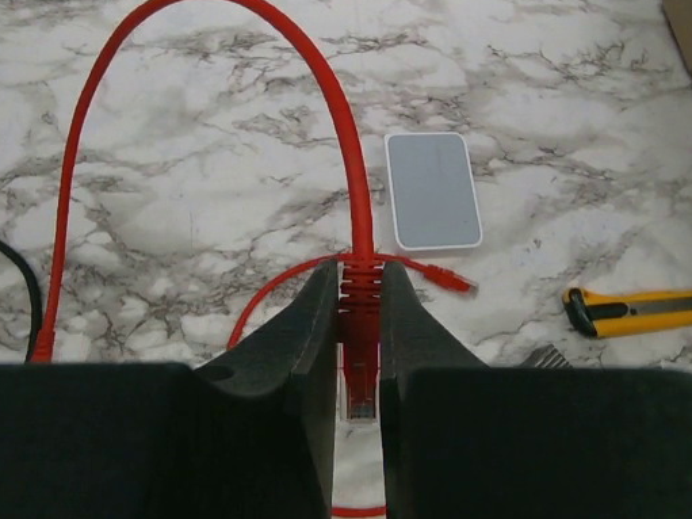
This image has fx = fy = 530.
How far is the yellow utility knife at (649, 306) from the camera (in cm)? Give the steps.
Physical size ~ 3.1 cm
Edges: (649, 292), (649, 331)
Size in pixels = 331 - 292 = 39 px
Distance = focal length * physical size / size in pixels = 530 * 3.1 / 39 = 42.1 cm
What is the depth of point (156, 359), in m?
0.367
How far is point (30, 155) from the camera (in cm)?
41.7
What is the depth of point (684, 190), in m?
0.484
